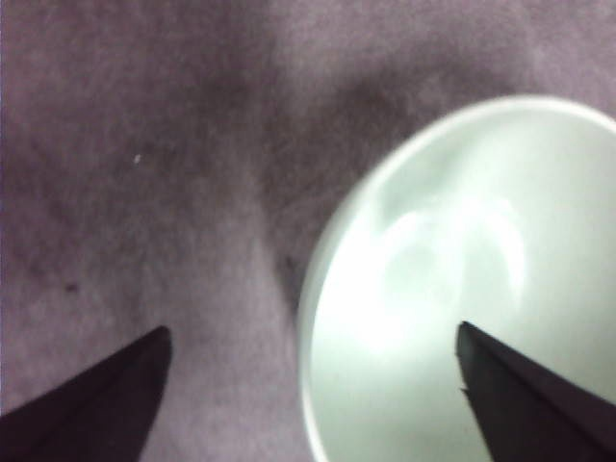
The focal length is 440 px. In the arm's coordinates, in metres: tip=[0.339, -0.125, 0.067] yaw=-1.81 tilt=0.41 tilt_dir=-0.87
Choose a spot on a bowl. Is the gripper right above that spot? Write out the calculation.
Bowl: at (462, 290)
Where the gripper would land: (289, 306)
Error right in the image ≈ 0.073 m
Error up in the image ≈ 0.003 m
Image right, in the arm's axes = (cos(yaw), sin(yaw)) = (cos(-1.81), sin(-1.81)) = (-0.237, -0.972)
Image up, in the arm's axes = (-sin(yaw), cos(yaw)) = (0.972, -0.237)
Move = error right × image right + error up × image up = 0.073 × (-0.237, -0.972) + 0.003 × (0.972, -0.237) = (-0.014, -0.072) m
Target = tip + move = (0.339, -0.125) + (-0.014, -0.072) = (0.325, -0.197) m
Length of the move = √((-0.014)² + (-0.072)²) = 0.073 m
Lined up (within 0.02 m)? 0.073 ≥ 0.02, so no
